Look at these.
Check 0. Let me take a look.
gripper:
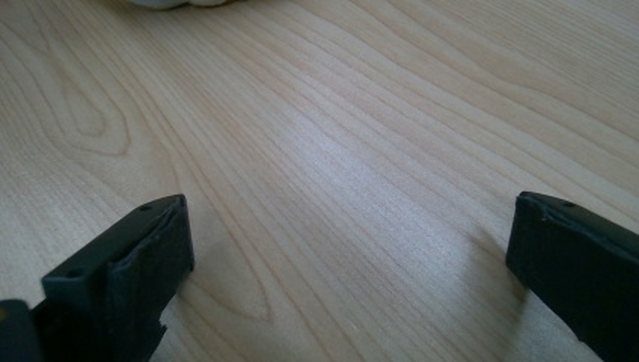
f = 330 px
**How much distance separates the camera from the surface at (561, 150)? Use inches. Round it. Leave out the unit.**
4

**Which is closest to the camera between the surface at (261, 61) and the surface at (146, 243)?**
surface at (146, 243)

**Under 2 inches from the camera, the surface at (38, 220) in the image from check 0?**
no

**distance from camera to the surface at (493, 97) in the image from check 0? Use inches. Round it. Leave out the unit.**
5

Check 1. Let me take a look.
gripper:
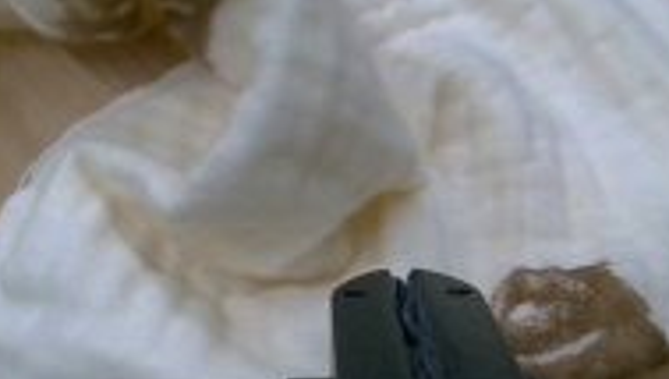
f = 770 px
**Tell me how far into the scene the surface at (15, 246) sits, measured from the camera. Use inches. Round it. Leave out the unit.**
5

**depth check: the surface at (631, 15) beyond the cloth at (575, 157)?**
yes

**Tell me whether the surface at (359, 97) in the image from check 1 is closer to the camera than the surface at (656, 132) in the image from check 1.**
yes

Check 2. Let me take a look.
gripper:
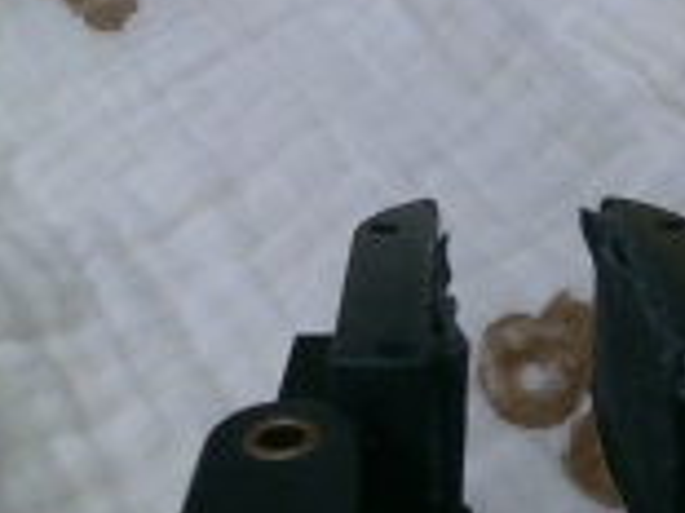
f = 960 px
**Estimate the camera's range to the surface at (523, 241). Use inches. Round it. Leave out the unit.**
6

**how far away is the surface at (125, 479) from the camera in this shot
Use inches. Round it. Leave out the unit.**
6

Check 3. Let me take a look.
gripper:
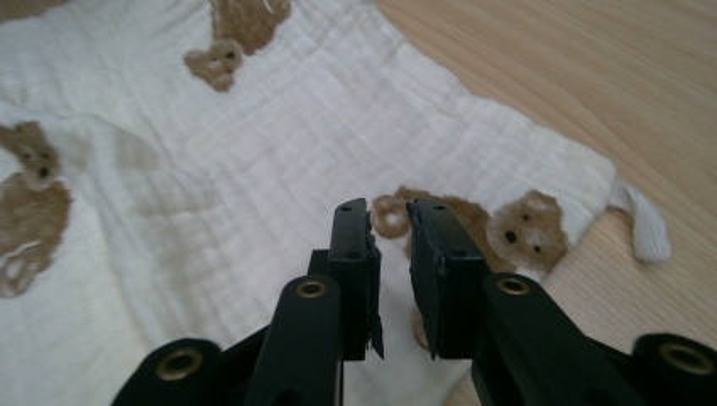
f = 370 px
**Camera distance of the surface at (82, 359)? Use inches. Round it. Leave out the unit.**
5

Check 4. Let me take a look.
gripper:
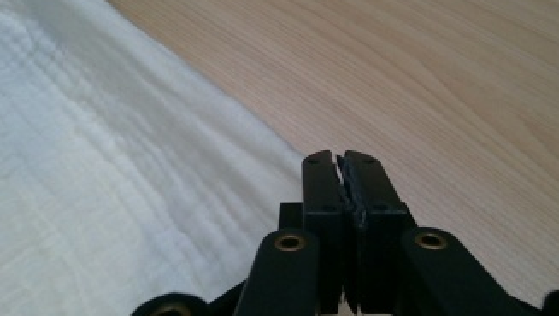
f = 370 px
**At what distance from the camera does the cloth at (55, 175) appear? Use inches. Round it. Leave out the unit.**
7

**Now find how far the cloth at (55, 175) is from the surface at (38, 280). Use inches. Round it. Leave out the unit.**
2

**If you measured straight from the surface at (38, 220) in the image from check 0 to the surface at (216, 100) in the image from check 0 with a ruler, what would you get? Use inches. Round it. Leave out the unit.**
3

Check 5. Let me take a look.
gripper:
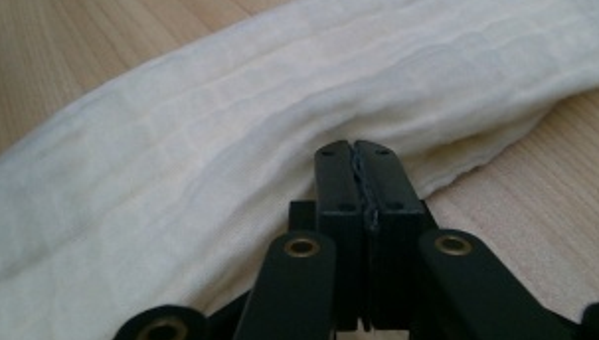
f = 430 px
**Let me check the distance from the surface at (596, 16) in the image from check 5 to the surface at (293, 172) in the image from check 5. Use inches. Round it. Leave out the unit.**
4

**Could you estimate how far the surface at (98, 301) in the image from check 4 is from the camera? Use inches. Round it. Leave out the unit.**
6

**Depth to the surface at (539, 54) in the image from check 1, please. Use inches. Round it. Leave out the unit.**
6

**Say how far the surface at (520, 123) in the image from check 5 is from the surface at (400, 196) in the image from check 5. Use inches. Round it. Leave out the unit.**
2

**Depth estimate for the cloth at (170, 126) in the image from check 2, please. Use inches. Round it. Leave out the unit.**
7

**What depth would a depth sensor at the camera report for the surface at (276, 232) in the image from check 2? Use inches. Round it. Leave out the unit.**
7

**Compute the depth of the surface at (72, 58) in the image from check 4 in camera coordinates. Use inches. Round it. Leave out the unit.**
9

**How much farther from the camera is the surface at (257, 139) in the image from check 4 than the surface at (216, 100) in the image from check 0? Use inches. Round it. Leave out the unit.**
2

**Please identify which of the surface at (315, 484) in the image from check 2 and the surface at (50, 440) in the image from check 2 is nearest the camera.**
surface at (315, 484) in the image from check 2

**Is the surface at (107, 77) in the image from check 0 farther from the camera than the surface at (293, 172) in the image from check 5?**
yes

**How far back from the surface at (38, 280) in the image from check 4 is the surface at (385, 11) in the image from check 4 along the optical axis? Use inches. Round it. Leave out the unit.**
3

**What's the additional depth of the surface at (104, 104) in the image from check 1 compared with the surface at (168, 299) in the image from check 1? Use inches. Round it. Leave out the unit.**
3

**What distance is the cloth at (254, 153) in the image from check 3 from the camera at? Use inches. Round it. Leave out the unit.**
6

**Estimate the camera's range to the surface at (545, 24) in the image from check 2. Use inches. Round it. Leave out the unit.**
7

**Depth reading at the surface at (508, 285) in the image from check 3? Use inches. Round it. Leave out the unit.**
3

